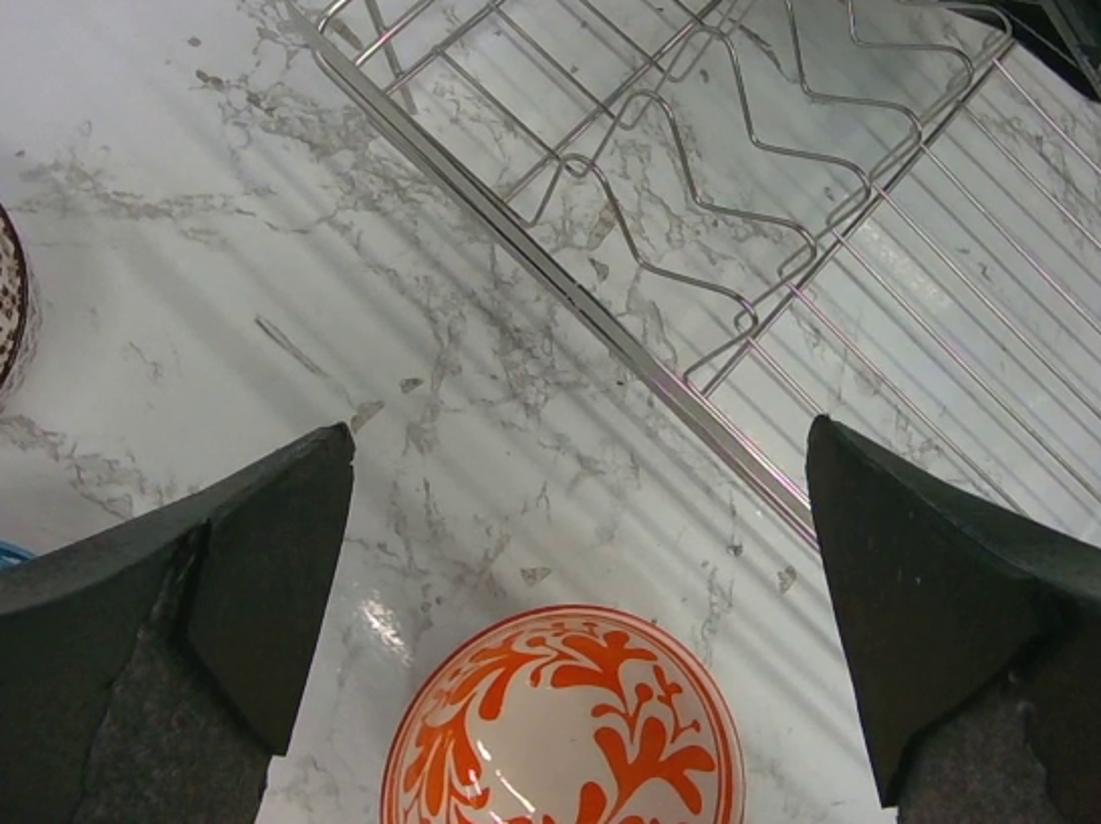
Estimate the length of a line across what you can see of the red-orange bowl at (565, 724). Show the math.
Actual size: about 10.4 cm
Opposite edges: (406, 714), (730, 714)
Apparent size = 730 - 406 = 324 px
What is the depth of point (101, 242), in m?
0.30
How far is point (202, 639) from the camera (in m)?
0.09
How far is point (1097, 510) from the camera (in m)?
0.36
